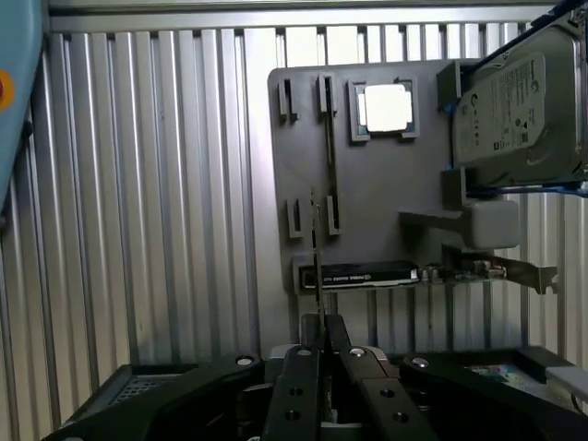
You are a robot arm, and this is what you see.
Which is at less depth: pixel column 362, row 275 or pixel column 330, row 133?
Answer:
pixel column 362, row 275
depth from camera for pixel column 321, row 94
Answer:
12.7 inches
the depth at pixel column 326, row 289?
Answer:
11.1 inches
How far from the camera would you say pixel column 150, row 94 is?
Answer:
13.6 inches
